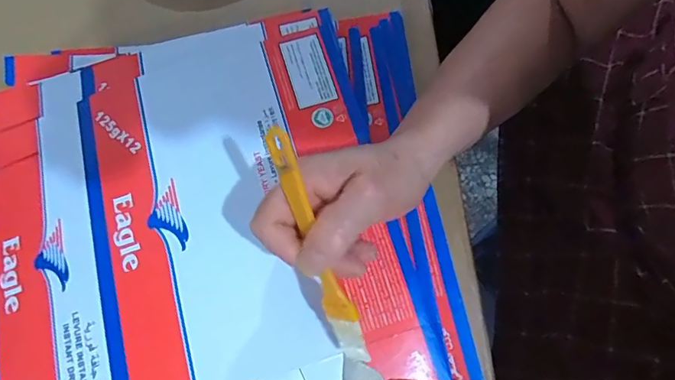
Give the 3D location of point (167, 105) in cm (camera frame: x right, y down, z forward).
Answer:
(-12.5, -6.2, 34.4)

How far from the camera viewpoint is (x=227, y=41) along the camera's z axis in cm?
37.0

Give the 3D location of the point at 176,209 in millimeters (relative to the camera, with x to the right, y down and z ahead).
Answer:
(-110, 13, 320)

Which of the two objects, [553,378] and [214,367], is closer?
[214,367]

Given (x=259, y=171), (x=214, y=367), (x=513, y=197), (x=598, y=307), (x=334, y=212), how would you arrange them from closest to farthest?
(x=334, y=212)
(x=214, y=367)
(x=259, y=171)
(x=598, y=307)
(x=513, y=197)

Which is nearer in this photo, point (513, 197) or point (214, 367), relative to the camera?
point (214, 367)

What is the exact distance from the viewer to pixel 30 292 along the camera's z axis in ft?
1.05

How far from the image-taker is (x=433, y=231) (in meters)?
0.34

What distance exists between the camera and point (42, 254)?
326mm

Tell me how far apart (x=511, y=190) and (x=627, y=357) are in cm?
18.1

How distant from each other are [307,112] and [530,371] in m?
0.32

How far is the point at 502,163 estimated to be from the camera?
490 mm

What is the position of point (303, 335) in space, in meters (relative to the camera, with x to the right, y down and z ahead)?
(-0.021, 0.091, 0.296)

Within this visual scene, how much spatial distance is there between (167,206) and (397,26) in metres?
0.23

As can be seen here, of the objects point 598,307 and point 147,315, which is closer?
point 147,315

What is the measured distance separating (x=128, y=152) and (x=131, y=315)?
0.381ft

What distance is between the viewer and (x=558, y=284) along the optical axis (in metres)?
0.44

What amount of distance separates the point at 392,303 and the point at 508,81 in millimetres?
176

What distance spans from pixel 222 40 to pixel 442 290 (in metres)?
0.26

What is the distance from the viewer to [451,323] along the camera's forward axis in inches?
12.89

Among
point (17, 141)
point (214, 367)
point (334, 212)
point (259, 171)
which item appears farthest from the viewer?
point (17, 141)

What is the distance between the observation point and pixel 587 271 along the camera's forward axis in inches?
16.47

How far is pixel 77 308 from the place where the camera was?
30.8cm
